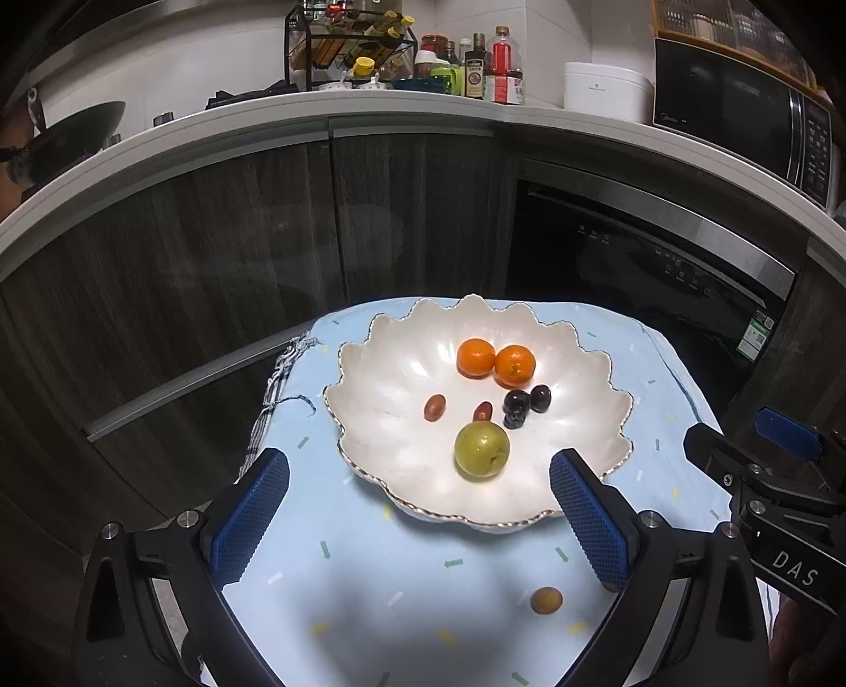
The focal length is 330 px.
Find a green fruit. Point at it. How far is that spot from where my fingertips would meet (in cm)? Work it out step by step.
Where the fingertips would meet: at (417, 444), depth ≈ 13.1 cm
Green fruit: at (483, 444), depth ≈ 25.3 cm
Ahead = object depth - fingertip depth = 25.3 - 13.1 = 12.2 cm
Right of the fingertips ≈ 5.2 cm
Down from the fingertips ≈ 3.4 cm
Total distance = √(ahead² + right² + down²) = √(12.2² + 5.2² + 3.4²) = 13.7 cm
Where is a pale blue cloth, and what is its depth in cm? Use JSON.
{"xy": [348, 595], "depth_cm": 19.6}
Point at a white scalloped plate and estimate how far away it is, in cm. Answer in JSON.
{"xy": [403, 363], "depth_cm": 36.7}
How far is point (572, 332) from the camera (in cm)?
34.6
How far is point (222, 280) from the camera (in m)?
0.421
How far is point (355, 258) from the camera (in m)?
0.550
